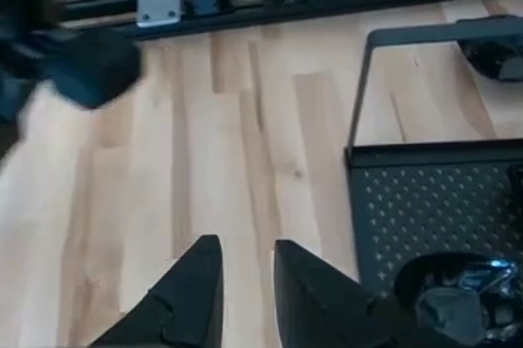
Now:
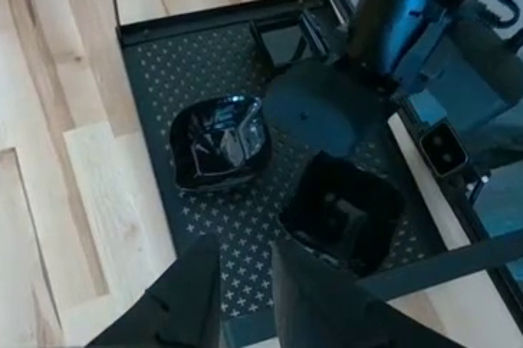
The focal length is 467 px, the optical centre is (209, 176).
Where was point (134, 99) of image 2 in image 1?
[353, 230]
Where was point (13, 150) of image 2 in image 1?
hidden
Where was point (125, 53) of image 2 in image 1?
[351, 176]
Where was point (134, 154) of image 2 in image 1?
hidden
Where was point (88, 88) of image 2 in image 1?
[304, 207]
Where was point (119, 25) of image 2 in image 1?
[352, 145]
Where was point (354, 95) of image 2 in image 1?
moved
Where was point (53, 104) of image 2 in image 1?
[266, 218]
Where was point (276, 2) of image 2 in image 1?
out of view
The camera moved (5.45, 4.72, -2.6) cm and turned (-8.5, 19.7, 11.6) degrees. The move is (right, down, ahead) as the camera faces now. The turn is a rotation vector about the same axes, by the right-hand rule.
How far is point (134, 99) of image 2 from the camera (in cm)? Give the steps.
In image 1: (353, 230)
Lens distortion: small
With the camera's turn undone = (353, 230) rotated by (8.5, -19.7, -11.6) degrees = (189, 147)
Parallax in x = 189 - 134 = 55 px
Pixels from centre = 189 - 209 = -20 px
Depth = (focal length * move right - pixels from centre * move ahead) / parallax = (467 * 5.45 - (-20) * (-2.6)) / 55 = (2545.15 - 52) / 55 = 2493.15 / 55 = 45.3 cm
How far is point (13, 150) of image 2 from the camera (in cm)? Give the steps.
In image 1: hidden, so can't triangulate
Depth ~ 42.0 cm
